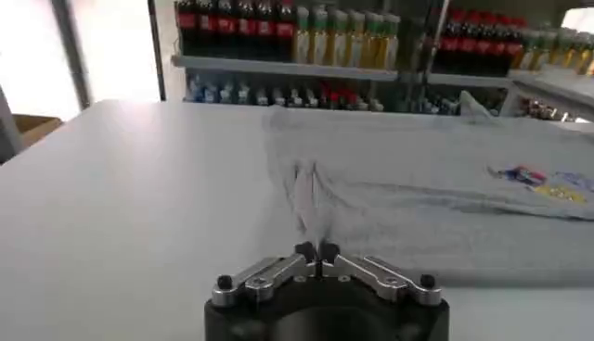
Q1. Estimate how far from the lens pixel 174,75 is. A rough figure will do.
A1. Its depth is about 118 centimetres.

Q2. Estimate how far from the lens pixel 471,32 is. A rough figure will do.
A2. Its depth is about 125 centimetres.

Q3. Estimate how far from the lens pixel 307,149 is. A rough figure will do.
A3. Its depth is about 39 centimetres.

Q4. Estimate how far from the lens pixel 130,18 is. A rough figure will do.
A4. Its depth is about 160 centimetres.

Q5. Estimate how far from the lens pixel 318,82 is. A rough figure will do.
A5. Its depth is about 141 centimetres.

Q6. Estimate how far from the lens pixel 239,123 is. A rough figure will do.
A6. Its depth is about 44 centimetres.

